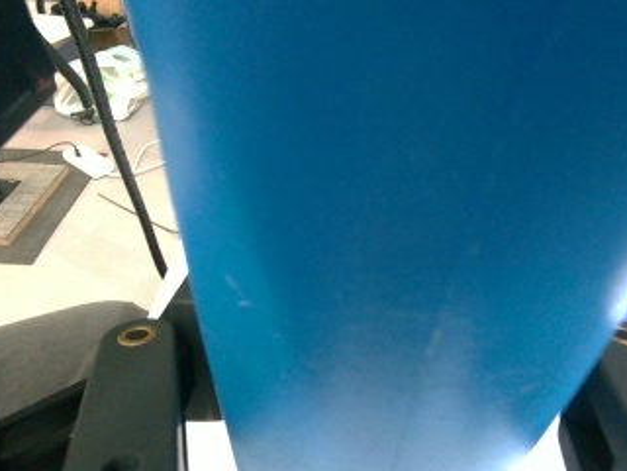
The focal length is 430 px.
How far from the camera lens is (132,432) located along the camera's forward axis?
0.056 meters

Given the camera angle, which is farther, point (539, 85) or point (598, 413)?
point (598, 413)

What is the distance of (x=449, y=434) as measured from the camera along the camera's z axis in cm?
6.8

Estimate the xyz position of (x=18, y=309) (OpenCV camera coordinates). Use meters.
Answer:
(-0.871, 0.217, 1.243)

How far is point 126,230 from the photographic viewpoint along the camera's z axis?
1.513 m

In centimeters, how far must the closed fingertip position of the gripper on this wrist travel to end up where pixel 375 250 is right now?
6.7

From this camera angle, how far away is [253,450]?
0.257 feet

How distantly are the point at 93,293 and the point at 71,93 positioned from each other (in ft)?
4.685

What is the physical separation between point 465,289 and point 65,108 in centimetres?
256.4

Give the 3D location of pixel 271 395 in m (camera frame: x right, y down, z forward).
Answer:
(-0.006, 0.024, 0.064)

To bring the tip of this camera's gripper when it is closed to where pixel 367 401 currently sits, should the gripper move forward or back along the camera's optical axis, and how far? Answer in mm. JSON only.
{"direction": "back", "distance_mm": 50}

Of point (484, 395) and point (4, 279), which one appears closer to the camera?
point (484, 395)

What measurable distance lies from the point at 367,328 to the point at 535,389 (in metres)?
0.030

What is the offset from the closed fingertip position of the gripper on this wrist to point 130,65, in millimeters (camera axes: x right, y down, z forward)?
(-1005, -929, 2186)

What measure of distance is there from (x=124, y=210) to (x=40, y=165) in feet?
1.761

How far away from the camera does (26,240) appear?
1460 mm

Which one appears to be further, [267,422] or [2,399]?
[2,399]

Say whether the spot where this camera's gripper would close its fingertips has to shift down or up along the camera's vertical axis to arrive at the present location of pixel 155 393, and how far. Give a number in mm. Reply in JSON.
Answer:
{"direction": "down", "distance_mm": 17}

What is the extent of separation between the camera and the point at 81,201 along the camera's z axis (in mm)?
1629

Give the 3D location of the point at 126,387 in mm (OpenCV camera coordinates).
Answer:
(-28, 23, 63)

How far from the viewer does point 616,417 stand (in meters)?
0.064

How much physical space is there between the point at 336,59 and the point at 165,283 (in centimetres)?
38.2

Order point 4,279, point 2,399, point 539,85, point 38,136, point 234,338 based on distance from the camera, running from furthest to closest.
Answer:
point 38,136
point 4,279
point 2,399
point 234,338
point 539,85

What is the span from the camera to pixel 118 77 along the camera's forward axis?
7.306 ft

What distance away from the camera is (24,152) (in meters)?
1.870

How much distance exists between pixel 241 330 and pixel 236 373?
1.2 cm

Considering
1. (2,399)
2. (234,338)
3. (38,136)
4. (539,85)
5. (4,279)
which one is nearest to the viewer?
(539,85)
